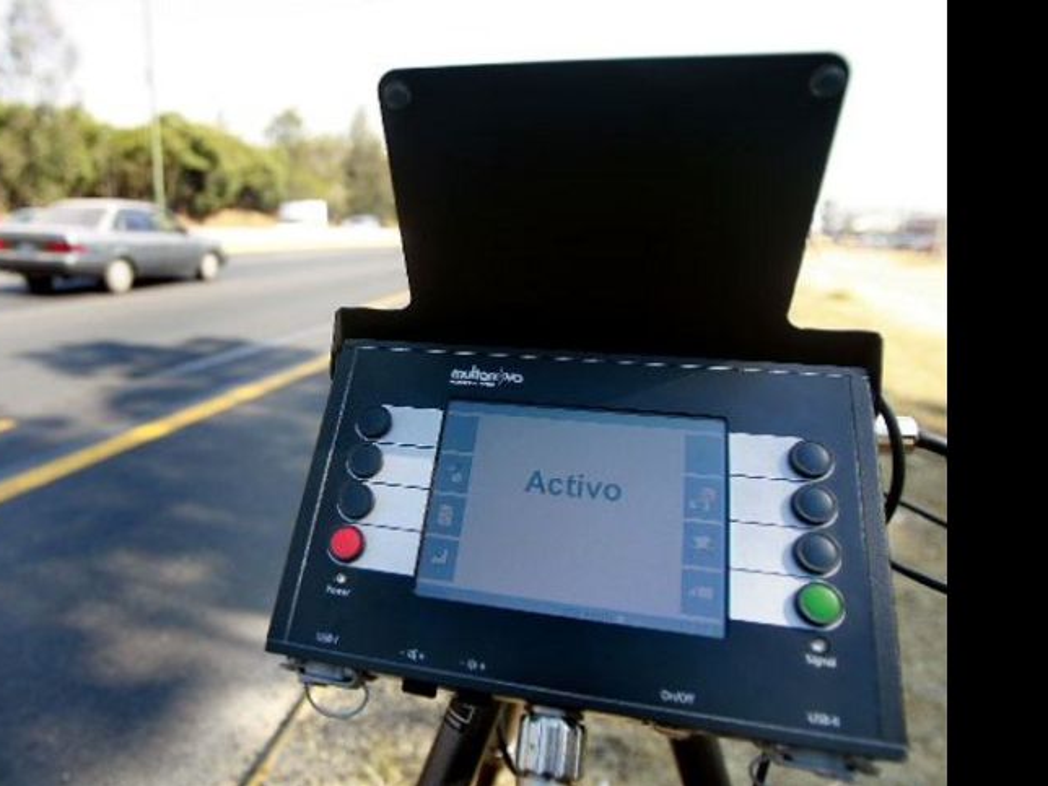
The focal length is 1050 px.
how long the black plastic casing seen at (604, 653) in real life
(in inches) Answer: Approximately 9.5 inches
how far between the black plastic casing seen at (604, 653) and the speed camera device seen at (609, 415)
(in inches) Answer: Approximately 3.9 inches
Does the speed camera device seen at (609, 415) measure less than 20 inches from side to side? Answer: Yes
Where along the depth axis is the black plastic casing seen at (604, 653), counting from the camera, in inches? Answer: Approximately 16.4 inches
